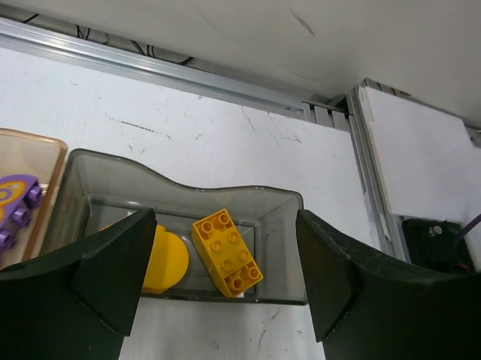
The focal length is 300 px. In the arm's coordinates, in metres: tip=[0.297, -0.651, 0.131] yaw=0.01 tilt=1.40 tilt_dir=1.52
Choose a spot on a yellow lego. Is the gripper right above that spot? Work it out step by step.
Yellow lego: at (233, 269)
Where the gripper would land: (190, 250)
Error right in the image ~ 0.037 m
Error up in the image ~ -0.006 m
Image right, in the arm's axes = (cos(yaw), sin(yaw)) = (cos(0.01), sin(0.01)) = (1.000, 0.010)
Image up, in the arm's axes = (-sin(yaw), cos(yaw)) = (-0.010, 1.000)
Move = error right * image right + error up * image up = 0.037 * (1.000, 0.010) + (-0.006) * (-0.010, 1.000) = (0.037, -0.006) m
Target = tip + move = (0.297, -0.651) + (0.037, -0.006) = (0.334, -0.657) m
Length of the move = sqrt(0.037**2 + (-0.006)**2) = 0.037 m
Lined up (within 0.02 m)? 0.037 >= 0.02, so no
